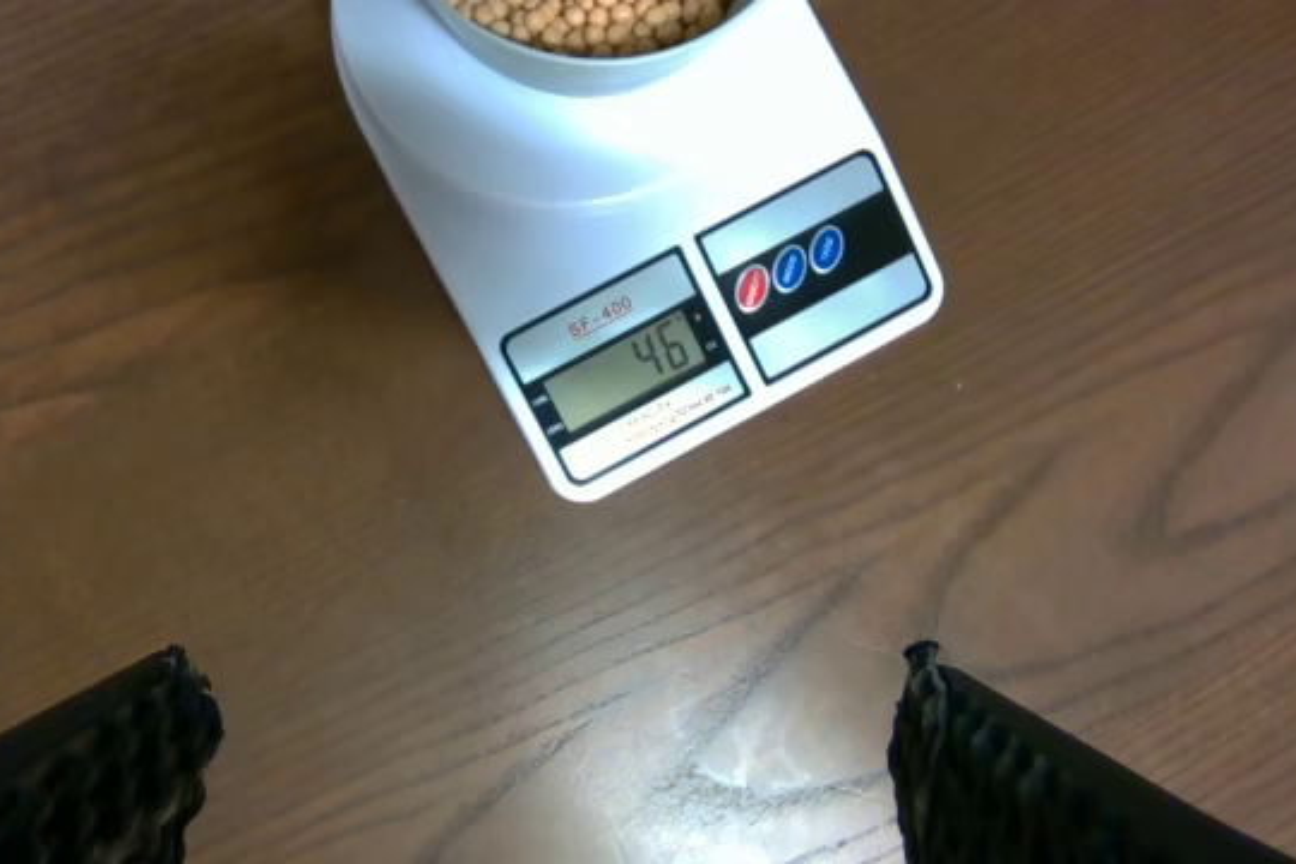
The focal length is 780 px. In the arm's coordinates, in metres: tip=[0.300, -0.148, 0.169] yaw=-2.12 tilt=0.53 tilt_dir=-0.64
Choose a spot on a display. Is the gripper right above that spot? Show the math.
Display: at (658, 351)
Where the gripper would land: (530, 565)
Offset right in the picture ~ 0.041 m
Offset up in the picture ~ 0.072 m
Picture right, in the arm's axes = (cos(yaw), sin(yaw)) = (cos(-2.12), sin(-2.12)) = (-0.522, -0.853)
Picture up, in the arm's axes = (-sin(yaw), cos(yaw)) = (0.853, -0.522)
Move = offset right * picture right + offset up * picture up = 0.041 * (-0.522, -0.853) + 0.072 * (0.853, -0.522) = (0.040, -0.073) m
Goal = tip + move = (0.300, -0.148) + (0.040, -0.073) = (0.340, -0.221) m
Length of the move = sqrt(0.040**2 + (-0.073)**2) = 0.083 m
Lined up (within 0.02 m)? 0.083 >= 0.02, so no
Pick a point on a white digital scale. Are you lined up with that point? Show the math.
White digital scale: at (654, 200)
Where the gripper would land: (530, 565)
Offset right in the picture ~ 0.038 m
Offset up in the picture ~ 0.120 m
Picture right, in the arm's axes = (cos(yaw), sin(yaw)) = (cos(-2.12), sin(-2.12)) = (-0.522, -0.853)
Picture up, in the arm's axes = (-sin(yaw), cos(yaw)) = (0.853, -0.522)
Move = offset right * picture right + offset up * picture up = 0.038 * (-0.522, -0.853) + 0.120 * (0.853, -0.522) = (0.083, -0.095) m
Goal = tip + move = (0.300, -0.148) + (0.083, -0.095) = (0.383, -0.243) m
Length of the move = sqrt(0.083**2 + (-0.095)**2) = 0.126 m
Lined up (within 0.02 m)? 0.126 >= 0.02, so no
